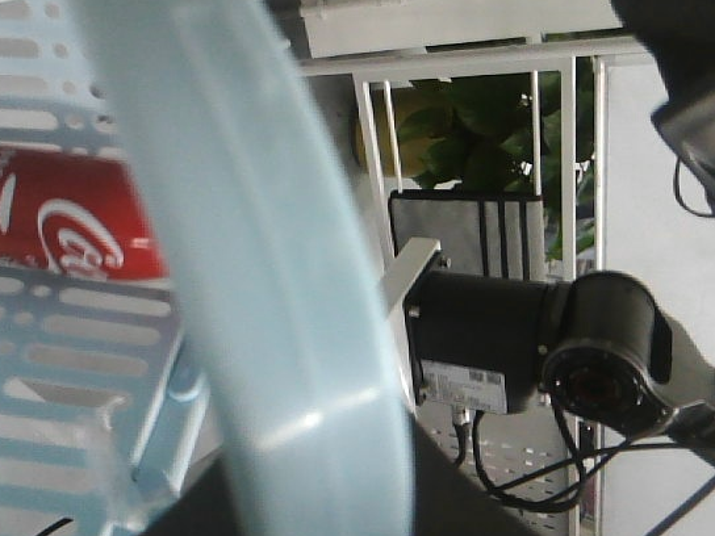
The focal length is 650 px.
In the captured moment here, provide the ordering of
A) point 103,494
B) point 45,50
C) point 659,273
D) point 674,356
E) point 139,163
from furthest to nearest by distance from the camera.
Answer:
1. point 659,273
2. point 674,356
3. point 45,50
4. point 103,494
5. point 139,163

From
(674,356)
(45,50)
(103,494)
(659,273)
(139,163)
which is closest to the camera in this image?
(139,163)

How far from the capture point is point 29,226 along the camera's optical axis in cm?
24.6

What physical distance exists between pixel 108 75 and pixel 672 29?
232mm

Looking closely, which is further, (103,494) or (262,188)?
(103,494)

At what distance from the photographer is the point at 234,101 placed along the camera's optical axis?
0.06 metres

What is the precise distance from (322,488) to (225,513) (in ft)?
0.05

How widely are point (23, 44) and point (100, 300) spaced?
0.386 feet

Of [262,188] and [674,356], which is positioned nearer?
[262,188]

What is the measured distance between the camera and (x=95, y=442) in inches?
8.59

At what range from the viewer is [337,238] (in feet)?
0.20

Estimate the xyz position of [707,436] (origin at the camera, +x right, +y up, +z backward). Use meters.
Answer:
(0.218, -0.105, -0.423)

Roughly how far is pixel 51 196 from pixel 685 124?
0.716 feet

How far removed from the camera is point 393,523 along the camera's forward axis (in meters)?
0.07

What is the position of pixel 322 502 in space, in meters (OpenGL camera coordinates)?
(-0.003, -0.023, -0.064)

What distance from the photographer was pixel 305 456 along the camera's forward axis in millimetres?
62

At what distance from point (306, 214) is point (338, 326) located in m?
0.01

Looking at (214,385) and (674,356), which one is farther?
(674,356)

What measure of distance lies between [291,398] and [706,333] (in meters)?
1.24

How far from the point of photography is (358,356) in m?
0.06

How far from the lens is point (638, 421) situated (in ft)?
1.33

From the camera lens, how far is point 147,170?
2.32 inches

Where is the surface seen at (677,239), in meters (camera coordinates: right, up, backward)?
(0.519, 0.047, -1.089)
